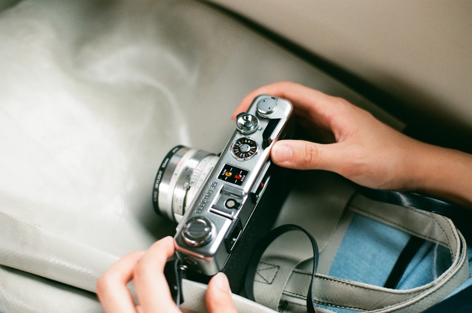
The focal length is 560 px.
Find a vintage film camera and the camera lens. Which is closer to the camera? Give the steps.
Vintage film camera: pixel (226, 192), depth ≈ 35.2 cm
Camera lens: pixel (181, 180), depth ≈ 39.4 cm
Compare the depths: 35.2 < 39.4
Closer to the camera: vintage film camera
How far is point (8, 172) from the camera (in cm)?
39.2
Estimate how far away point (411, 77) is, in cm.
40.4
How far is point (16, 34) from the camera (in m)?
0.458
